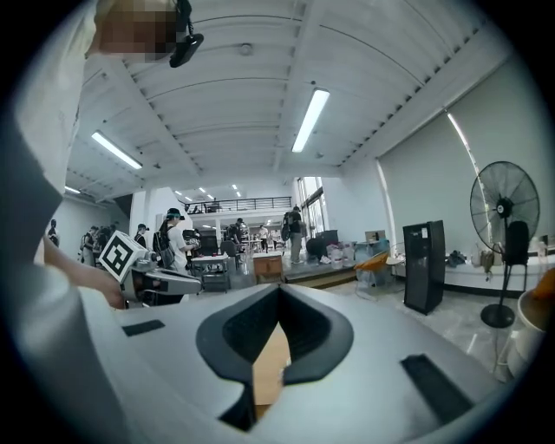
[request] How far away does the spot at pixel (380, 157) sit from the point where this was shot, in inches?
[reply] ~92.1 inches.
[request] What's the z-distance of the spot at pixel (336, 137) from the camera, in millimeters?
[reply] ~2308 millimeters.
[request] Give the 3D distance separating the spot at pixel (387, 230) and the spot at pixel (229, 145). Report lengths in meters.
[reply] ~3.777 meters.
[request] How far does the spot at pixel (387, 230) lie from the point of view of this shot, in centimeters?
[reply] ~226.7 centimeters.
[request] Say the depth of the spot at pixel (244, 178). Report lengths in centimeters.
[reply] ~324.0 centimeters.
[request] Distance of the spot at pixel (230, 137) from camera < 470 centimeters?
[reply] Yes.
